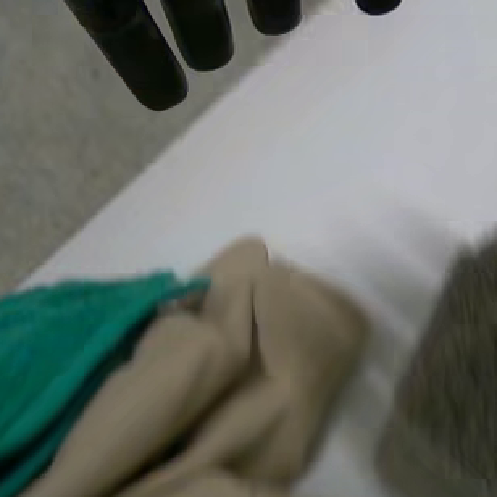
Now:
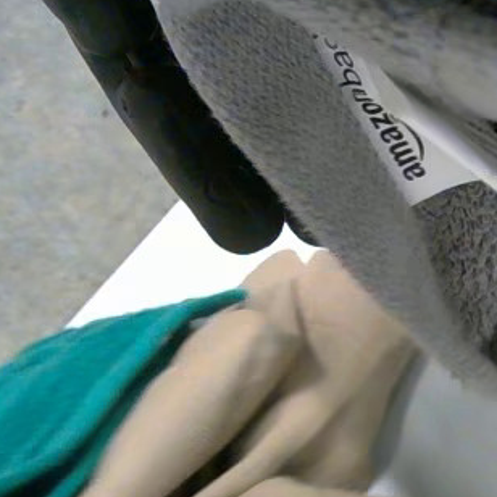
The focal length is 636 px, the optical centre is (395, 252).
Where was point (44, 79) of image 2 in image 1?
[29, 28]
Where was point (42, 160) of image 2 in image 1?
[23, 108]
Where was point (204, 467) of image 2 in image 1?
[153, 457]
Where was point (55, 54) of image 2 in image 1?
[42, 3]
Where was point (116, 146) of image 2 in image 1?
[98, 100]
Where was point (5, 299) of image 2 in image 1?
out of view
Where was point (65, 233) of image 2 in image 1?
[42, 180]
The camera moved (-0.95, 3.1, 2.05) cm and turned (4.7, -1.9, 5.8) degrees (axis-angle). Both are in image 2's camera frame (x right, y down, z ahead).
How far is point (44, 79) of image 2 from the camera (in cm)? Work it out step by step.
Match in image 1: (29, 28)
Lens distortion: small
Without the rotation = (29, 28) rotated by (-4.7, 1.9, -5.8) degrees = (47, 124)
Parallax in y = 124 - 79 = 45 px
Pixels from centre = 124 - 252 = -128 px
Depth = (focal length * move down - pixels from centre * move ahead) / parallax = (636 * 3.1 - (-128) * 2.05) / 45 = (1971.6 - (-262.4)) / 45 = 2234 / 45 = 49.6 cm
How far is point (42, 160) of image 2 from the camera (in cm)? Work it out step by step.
Match in image 1: (23, 108)
Lens distortion: small
Without the rotation = (23, 108) rotated by (-4.7, 1.9, -5.8) degrees = (46, 200)
Parallax in y = 200 - 160 = 40 px
Pixels from centre = 200 - 252 = -52 px
Depth = (focal length * move down - pixels from centre * move ahead) / parallax = (636 * 3.1 - (-52) * 2.05) / 40 = (1971.6 - (-106.6)) / 40 = 2078.2 / 40 = 52.0 cm
